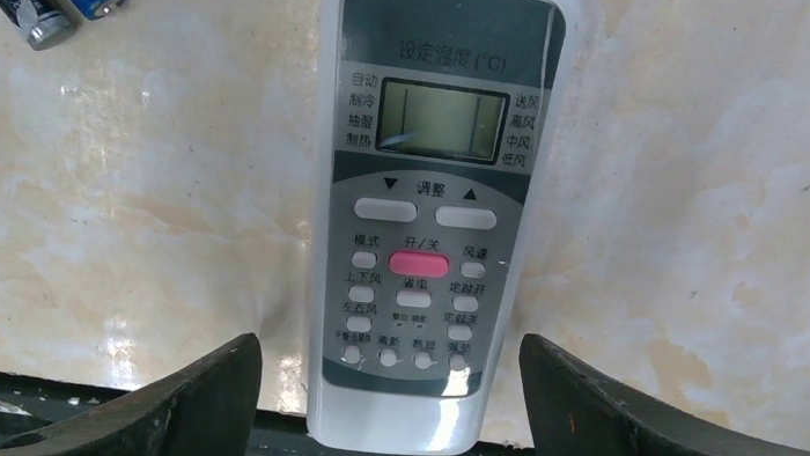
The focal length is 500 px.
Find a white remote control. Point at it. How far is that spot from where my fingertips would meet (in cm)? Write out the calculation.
Where the fingertips would meet: pixel (390, 344), depth ≈ 14.9 cm
White remote control: pixel (446, 64), depth ≈ 10.3 cm
Forward = object depth - fingertip depth = 10.3 - 14.9 = -4.6 cm
Right of the fingertips ≈ 1.3 cm
Down from the fingertips ≈ -6.4 cm
Total distance = √(forward² + right² + down²) = √((-4.6)² + 1.3² + (-6.4)²) = 8.0 cm
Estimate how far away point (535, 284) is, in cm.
14.7
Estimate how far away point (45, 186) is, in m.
0.131
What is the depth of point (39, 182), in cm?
13.0
